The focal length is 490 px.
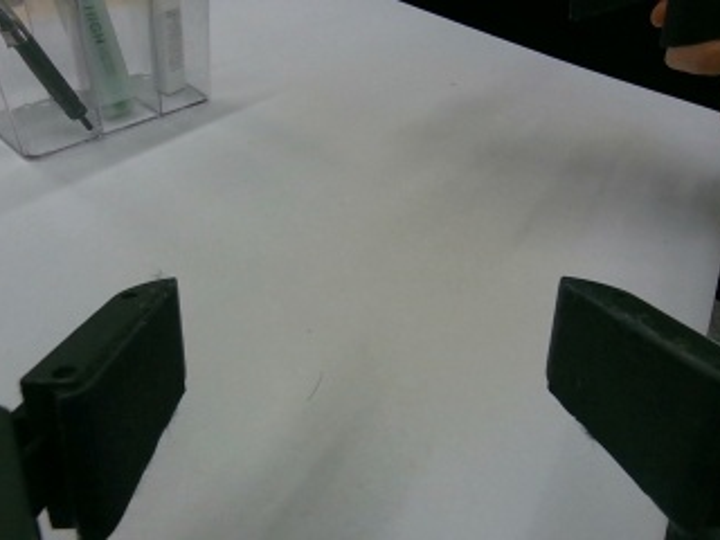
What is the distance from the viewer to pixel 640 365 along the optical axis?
75mm

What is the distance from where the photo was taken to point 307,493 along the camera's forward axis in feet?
0.518

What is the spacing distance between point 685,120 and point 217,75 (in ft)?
1.349

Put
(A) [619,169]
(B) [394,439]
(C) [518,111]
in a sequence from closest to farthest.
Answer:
(B) [394,439] < (A) [619,169] < (C) [518,111]

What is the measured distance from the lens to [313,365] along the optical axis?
194 mm

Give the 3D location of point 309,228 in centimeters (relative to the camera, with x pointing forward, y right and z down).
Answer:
(25.3, -2.7, -2.2)

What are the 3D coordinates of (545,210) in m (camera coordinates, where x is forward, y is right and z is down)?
(0.308, 0.113, -0.037)

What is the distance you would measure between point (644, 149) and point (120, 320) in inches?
16.79

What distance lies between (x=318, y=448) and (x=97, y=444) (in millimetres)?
113

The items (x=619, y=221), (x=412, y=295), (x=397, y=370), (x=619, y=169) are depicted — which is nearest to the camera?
(x=397, y=370)

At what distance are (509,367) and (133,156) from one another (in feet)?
0.745

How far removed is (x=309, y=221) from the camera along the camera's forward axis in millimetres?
257

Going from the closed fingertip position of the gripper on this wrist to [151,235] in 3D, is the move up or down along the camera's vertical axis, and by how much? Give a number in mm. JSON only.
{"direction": "up", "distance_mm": 24}

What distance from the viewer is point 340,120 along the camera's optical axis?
34.3 cm

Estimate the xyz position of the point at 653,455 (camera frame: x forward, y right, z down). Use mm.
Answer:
(74, 43, 27)

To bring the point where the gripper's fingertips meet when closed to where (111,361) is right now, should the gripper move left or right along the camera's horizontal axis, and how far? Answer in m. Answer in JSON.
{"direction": "left", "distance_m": 0.038}

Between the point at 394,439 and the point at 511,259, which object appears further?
the point at 511,259

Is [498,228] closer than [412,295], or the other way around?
[412,295]

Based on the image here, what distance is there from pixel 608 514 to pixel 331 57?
15.01 inches

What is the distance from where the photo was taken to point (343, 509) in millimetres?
156

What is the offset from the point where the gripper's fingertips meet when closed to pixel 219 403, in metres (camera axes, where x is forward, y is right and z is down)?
(0.060, -0.053, 0.041)

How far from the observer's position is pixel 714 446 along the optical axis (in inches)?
2.57

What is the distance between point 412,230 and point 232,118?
0.484ft

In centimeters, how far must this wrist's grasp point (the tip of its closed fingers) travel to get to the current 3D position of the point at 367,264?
12.8

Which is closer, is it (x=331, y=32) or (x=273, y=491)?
(x=273, y=491)

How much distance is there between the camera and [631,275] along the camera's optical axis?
27.6 centimetres

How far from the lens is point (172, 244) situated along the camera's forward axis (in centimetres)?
22.6
